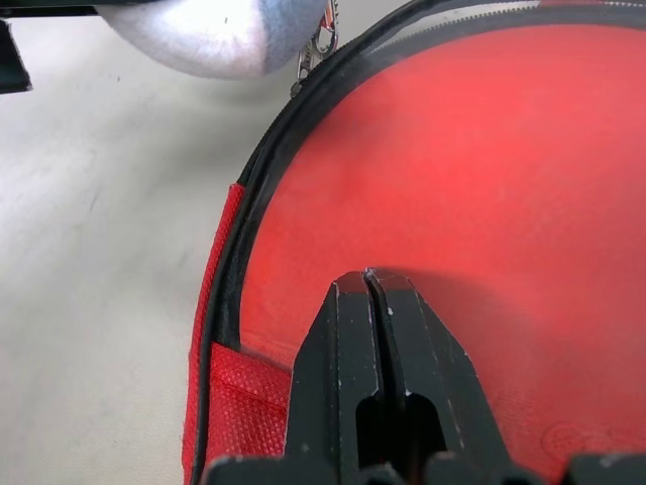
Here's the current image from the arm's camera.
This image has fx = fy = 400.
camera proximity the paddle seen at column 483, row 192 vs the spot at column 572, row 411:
spot at column 572, row 411
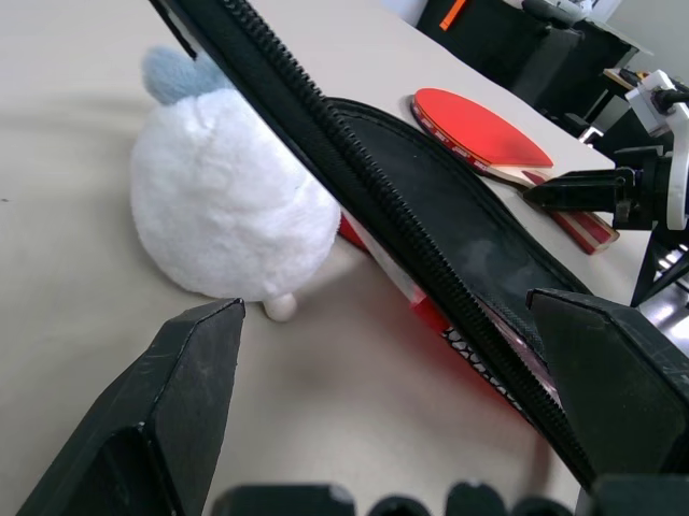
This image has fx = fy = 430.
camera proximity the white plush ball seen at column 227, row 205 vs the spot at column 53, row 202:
white plush ball seen at column 227, row 205
